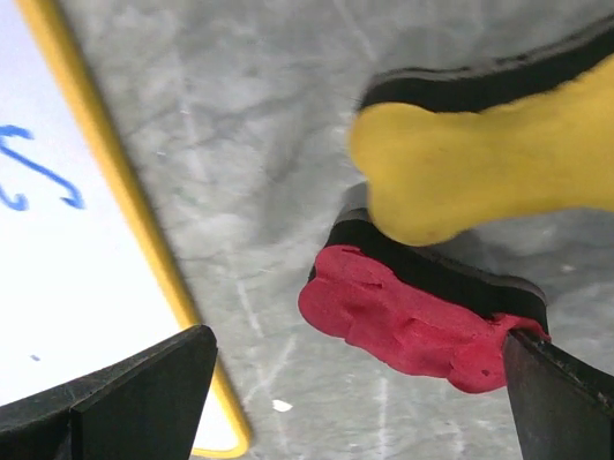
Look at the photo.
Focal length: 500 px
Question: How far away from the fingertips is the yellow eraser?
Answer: roughly 8.0 centimetres

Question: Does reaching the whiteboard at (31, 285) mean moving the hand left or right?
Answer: Pretty sure it's left.

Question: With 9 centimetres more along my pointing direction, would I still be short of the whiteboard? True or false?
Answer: false

